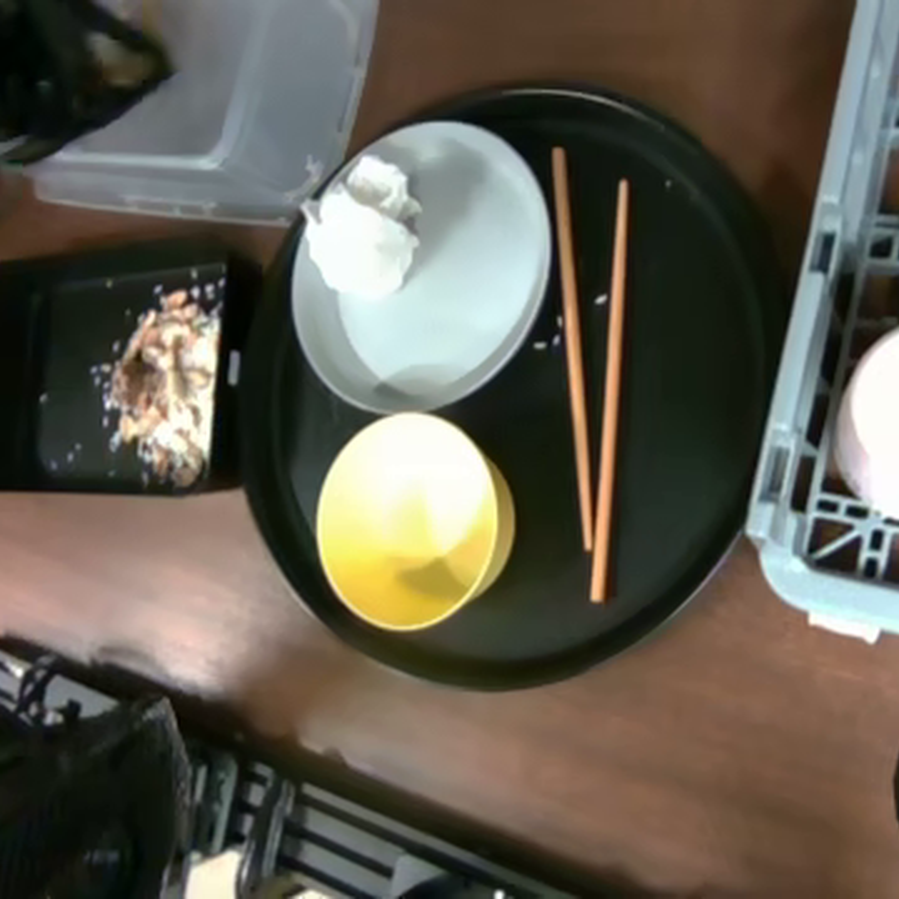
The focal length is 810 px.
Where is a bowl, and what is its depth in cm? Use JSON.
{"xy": [418, 503], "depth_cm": 49.4}
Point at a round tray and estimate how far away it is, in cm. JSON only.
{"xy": [533, 635], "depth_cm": 46.6}
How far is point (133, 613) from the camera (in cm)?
60.4
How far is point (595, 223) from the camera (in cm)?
48.1
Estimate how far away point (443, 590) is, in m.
0.478
